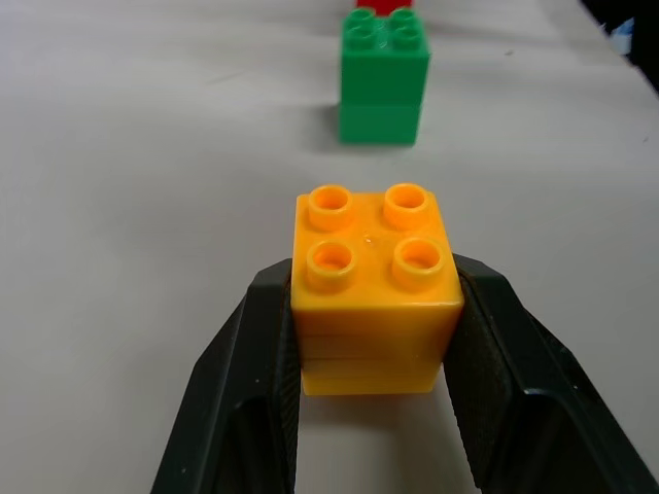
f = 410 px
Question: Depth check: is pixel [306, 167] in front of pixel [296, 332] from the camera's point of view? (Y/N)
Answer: N.

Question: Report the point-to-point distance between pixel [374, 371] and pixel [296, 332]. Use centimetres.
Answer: Roughly 2.3 cm.

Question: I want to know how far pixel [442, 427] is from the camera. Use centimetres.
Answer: Around 8.5 cm.

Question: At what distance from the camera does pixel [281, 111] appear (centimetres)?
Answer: The camera is 17.7 cm from pixel [281, 111].

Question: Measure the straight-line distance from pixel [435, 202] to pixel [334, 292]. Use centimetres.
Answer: Roughly 3.4 cm.

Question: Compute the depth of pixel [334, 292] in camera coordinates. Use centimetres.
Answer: Looks like 7.4 cm.

